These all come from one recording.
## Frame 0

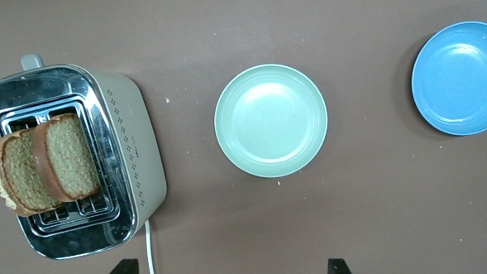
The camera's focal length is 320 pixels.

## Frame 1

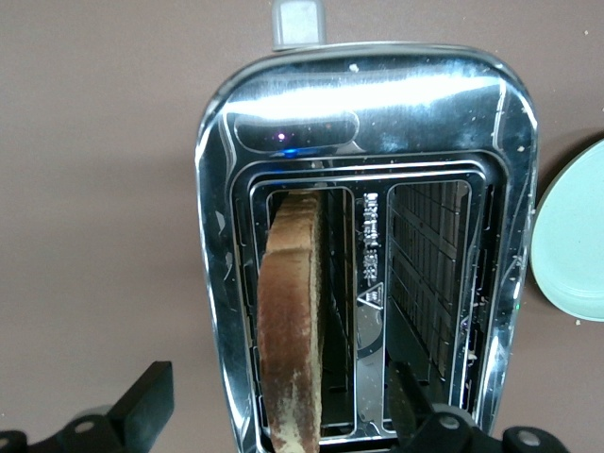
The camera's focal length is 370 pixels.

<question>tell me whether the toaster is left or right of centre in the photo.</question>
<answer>Right.</answer>
